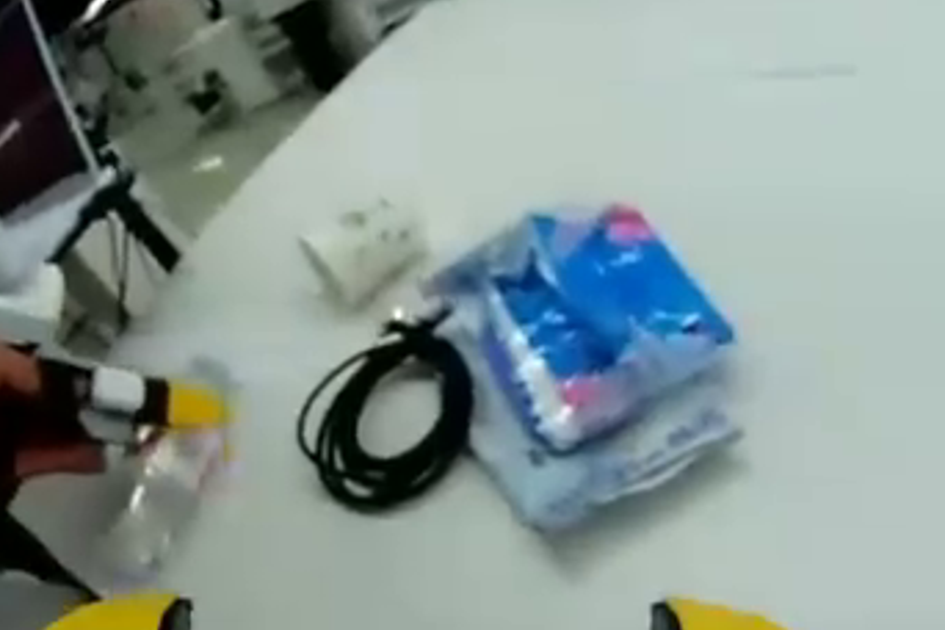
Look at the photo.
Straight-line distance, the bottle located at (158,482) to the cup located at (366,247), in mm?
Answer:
235
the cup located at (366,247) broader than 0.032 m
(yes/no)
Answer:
Yes.
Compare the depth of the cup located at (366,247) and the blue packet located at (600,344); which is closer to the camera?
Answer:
blue packet
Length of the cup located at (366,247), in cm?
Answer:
8.4
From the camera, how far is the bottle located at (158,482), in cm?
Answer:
40.0
